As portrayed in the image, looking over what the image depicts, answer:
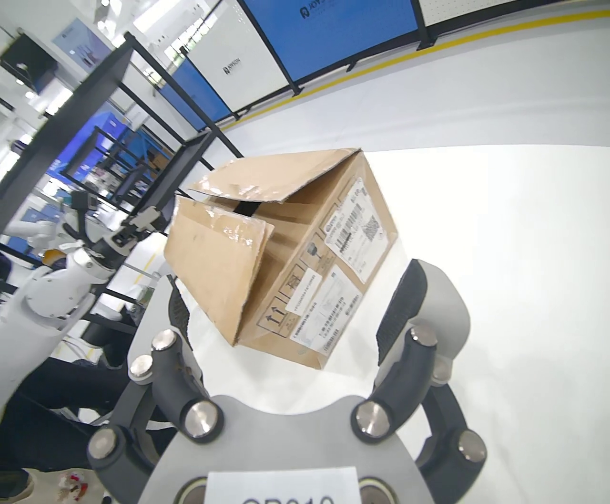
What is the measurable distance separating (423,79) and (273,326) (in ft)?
6.484

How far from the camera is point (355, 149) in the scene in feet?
0.791

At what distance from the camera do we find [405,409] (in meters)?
0.060

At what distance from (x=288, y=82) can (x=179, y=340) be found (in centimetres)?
320.6

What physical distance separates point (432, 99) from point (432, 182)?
1.428 meters

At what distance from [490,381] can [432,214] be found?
0.713ft

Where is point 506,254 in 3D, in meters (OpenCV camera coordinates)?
(0.248, 0.001, 0.253)

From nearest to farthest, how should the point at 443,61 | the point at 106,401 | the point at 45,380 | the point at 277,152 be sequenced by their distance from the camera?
the point at 45,380
the point at 106,401
the point at 443,61
the point at 277,152

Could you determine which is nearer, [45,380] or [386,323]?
[386,323]

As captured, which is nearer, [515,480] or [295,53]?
[515,480]

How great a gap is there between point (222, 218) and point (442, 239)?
286 mm

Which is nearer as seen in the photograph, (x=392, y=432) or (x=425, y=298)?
(x=392, y=432)

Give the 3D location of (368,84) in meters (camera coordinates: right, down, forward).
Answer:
(0.631, -1.424, 1.851)

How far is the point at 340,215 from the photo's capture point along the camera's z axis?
9.86 inches

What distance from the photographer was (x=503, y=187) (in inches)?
11.32

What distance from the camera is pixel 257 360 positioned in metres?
0.392

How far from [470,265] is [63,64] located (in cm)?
372.0

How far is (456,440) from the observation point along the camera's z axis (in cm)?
6.3

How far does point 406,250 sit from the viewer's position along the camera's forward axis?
33.0cm

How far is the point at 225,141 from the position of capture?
0.879 meters

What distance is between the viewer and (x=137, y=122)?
2.586 metres

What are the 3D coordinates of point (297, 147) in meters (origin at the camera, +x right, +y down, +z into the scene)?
(0.022, -0.942, 2.035)

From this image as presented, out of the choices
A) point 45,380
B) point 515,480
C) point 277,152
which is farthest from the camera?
point 277,152
